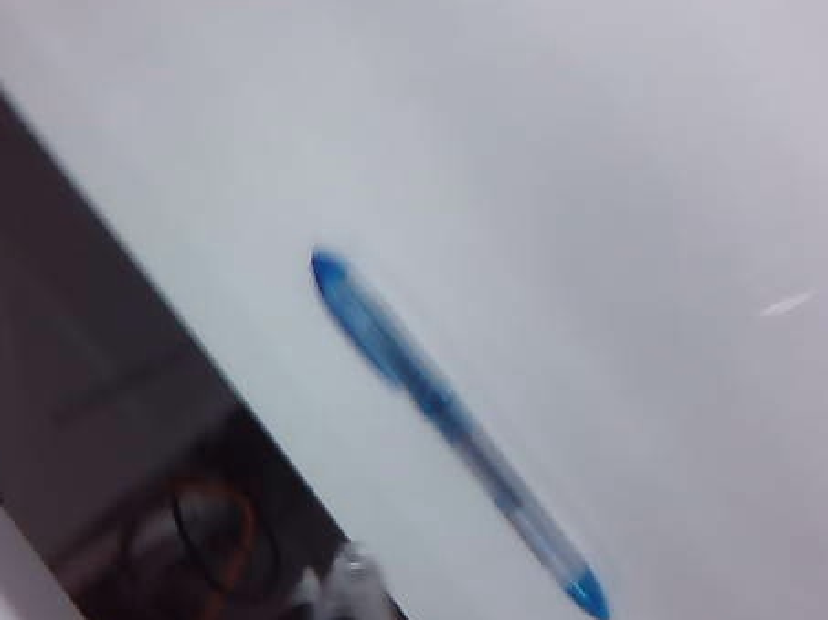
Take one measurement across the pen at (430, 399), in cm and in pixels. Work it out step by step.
Physical span ≈ 15.7 cm
Endpoints: (311, 257), (611, 617)
Apparent span = √((611 - 311)² + (617 - 257)²) = 469 px
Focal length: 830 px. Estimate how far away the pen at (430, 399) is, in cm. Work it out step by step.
Distance = focal length · physical span / apparent span = 830 · 15.7 / 469 = 27.8 cm
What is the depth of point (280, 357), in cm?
29.2
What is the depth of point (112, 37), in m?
0.291
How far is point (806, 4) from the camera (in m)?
0.238
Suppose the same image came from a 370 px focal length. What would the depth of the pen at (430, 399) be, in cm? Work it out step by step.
Distance = focal length · physical span / apparent span = 370 · 15.7 / 469 = 12.4 cm
